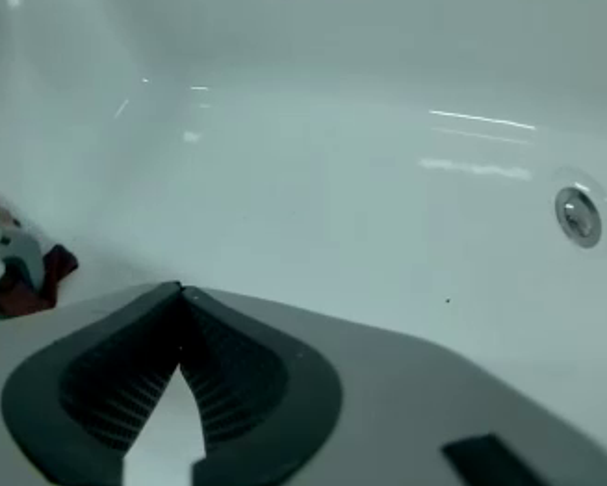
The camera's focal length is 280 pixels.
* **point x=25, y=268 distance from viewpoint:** 0.160 meters
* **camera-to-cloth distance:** 0.167 meters
